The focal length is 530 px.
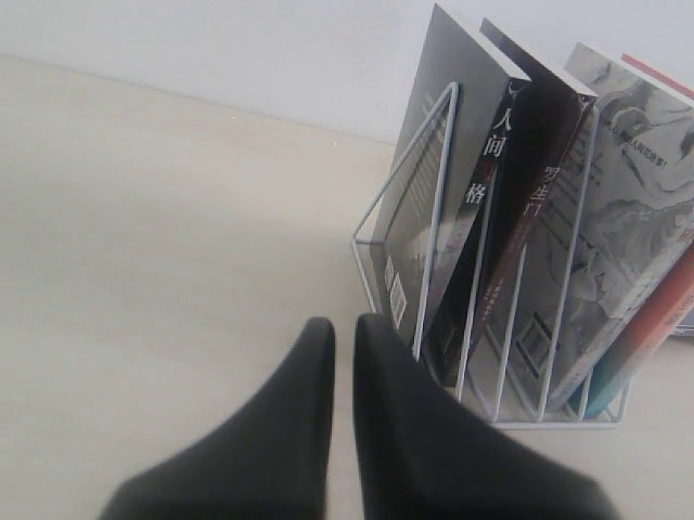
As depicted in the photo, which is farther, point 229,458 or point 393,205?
point 393,205

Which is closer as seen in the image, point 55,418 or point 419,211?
point 55,418

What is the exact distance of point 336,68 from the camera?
2.076 ft

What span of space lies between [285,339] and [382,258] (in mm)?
118

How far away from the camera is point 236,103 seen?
665 mm

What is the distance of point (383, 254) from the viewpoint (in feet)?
1.46

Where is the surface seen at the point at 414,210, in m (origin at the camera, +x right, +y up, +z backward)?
(0.049, 0.018, -0.375)

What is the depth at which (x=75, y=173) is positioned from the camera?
47.7cm

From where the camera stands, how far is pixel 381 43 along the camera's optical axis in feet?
2.01

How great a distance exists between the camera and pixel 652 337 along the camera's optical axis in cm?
31.8

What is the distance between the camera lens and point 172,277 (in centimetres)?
39.7

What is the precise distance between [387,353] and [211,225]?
0.38m

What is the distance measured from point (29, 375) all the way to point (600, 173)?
363 millimetres

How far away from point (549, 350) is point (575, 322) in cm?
2.6

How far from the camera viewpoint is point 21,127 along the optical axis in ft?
1.72

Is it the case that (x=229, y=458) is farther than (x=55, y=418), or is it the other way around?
(x=55, y=418)

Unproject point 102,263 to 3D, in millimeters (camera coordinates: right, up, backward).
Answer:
(-177, -20, -393)
